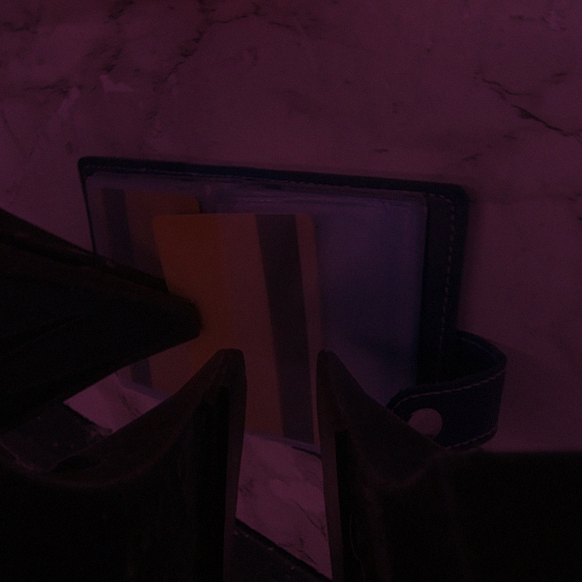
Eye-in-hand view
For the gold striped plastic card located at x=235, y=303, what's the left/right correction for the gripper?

Just about 16 millimetres left.

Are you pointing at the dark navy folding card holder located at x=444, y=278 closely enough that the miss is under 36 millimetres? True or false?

False

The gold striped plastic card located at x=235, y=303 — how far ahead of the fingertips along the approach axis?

31 millimetres more.

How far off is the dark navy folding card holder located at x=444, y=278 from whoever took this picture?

I'd say 144 millimetres.

